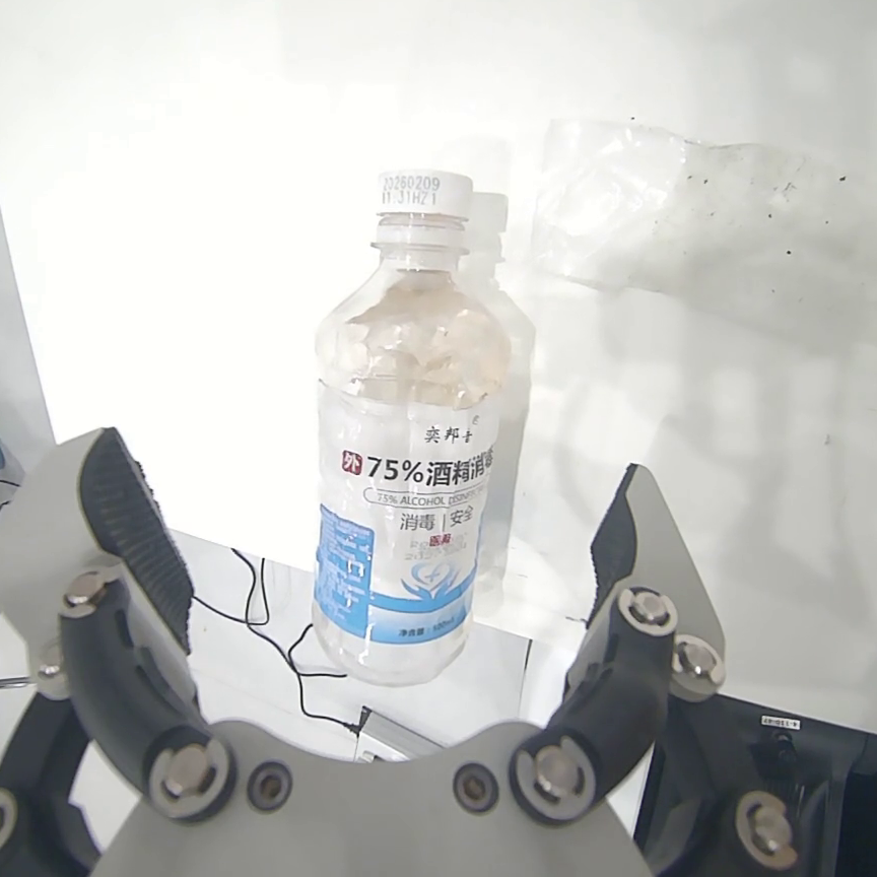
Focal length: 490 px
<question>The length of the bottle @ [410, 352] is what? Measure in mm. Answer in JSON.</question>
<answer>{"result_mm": 175}</answer>
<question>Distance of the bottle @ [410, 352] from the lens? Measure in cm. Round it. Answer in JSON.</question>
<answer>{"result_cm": 15}</answer>
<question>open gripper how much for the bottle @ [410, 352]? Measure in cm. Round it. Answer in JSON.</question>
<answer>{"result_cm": 6}</answer>
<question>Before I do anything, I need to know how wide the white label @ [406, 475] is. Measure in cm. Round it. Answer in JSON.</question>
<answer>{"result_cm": 6}</answer>
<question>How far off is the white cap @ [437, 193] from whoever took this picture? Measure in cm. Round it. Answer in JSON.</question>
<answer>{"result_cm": 14}</answer>
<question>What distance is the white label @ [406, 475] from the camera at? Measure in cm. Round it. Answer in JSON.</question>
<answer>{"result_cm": 15}</answer>
